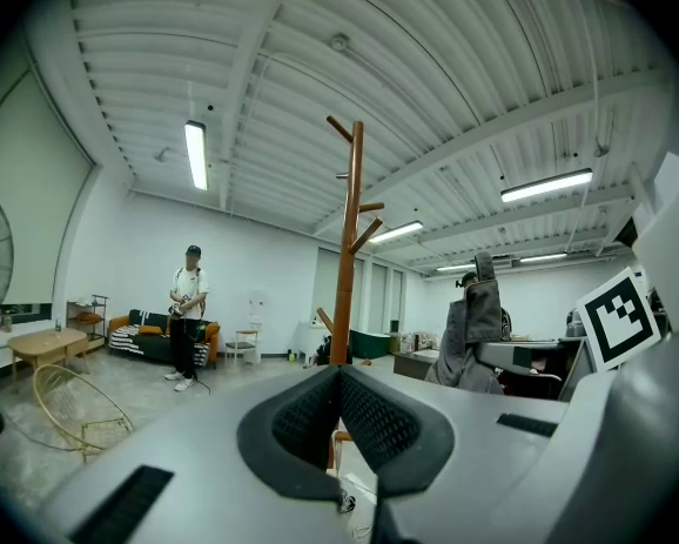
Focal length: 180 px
How long would a straight line from pixel x=428, y=299 to the stand at pixel x=348, y=252 be in feet?
23.2 ft
At what distance from the camera does the stand at pixel x=348, y=252 appear in feet?
1.4 ft
What's farther from the viewpoint: pixel x=284, y=361 or pixel x=496, y=203?
pixel x=284, y=361
camera to pixel x=455, y=227 distance pls
Report lengths in feet.
13.3 ft
Tell me the distance from the camera to pixel x=428, y=299. Report lengths in feet.
21.4 ft
What's the distance to pixel x=325, y=199 from the camera position in feet?
12.1 ft
Is the separation between pixel x=254, y=225 and the camera under 8 ft?
no
How far does the camera sit from pixel x=251, y=341 in feet?
12.1 ft
